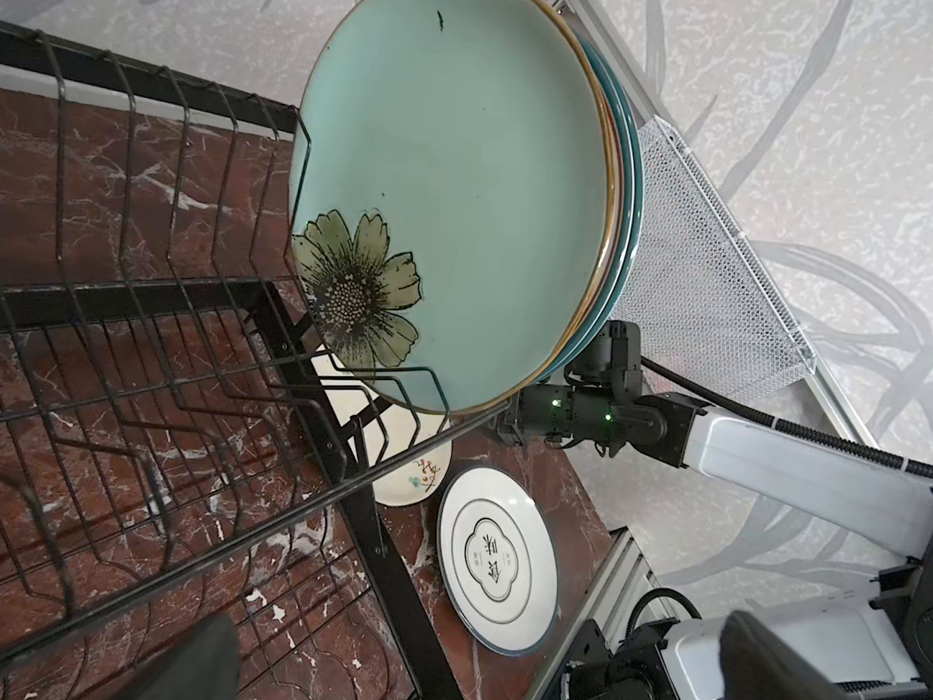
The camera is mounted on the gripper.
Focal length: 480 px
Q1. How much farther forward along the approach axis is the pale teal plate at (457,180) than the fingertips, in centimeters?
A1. Roughly 19.5 cm ahead of the tips.

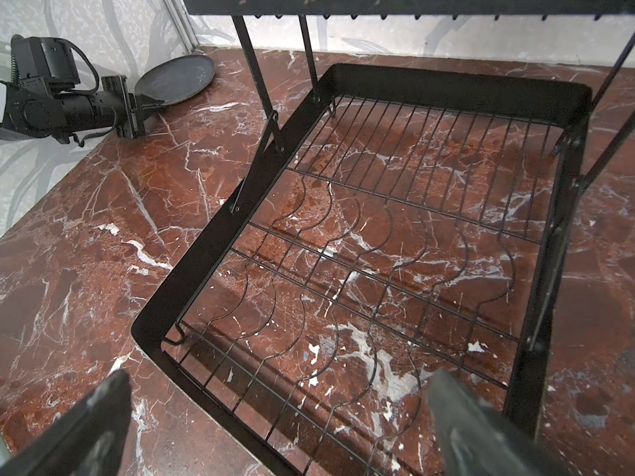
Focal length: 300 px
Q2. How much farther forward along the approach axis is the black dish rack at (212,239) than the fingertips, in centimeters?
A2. Roughly 21.8 cm ahead of the tips.

